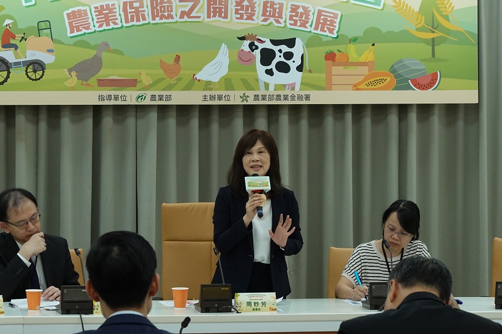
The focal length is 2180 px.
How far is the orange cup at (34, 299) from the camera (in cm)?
1047.0
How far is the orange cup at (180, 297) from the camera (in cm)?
1053.0
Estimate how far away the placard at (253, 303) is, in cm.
1042.0
